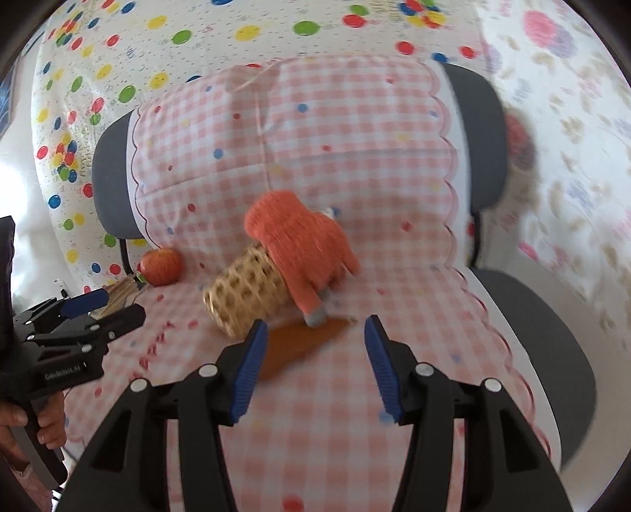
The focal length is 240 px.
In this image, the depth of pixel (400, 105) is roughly 282 millimeters.
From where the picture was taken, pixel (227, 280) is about 240 millimeters away.
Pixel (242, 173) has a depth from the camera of 314 millimeters.
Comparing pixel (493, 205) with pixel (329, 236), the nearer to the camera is pixel (329, 236).
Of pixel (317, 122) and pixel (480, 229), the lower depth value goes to pixel (317, 122).
